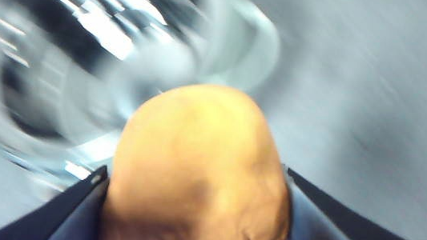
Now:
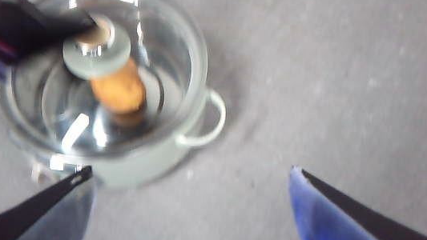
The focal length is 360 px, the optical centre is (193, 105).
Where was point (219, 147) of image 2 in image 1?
[291, 97]
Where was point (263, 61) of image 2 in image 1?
out of view
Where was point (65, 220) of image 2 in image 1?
on the gripper
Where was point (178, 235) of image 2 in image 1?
hidden
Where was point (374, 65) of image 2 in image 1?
out of view
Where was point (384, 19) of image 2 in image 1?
out of view
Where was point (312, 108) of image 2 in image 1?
[416, 3]
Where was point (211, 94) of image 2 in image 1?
[245, 7]
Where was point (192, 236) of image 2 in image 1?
hidden
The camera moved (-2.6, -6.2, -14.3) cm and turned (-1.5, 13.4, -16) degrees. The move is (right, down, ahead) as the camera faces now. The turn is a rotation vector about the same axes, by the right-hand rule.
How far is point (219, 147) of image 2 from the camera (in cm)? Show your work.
In image 1: (291, 97)
Lens distortion: small
With the camera's turn undone = (291, 97) rotated by (1.5, -13.4, 16) degrees = (205, 103)
Parallax in y = 103 - 147 = -44 px
Pixels from centre = 103 - 105 = -2 px
Depth = (focal length * move down - pixels from centre * move ahead) / parallax = (360 * (-6.2) - (-2) * (-14.3)) / (-44) = (-2232 - 28.6) / (-44) = -2260.6 / (-44) = 51.4 cm
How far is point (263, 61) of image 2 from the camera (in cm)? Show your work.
In image 1: out of view, so can't triangulate
Depth by eye ≈ 57.3 cm
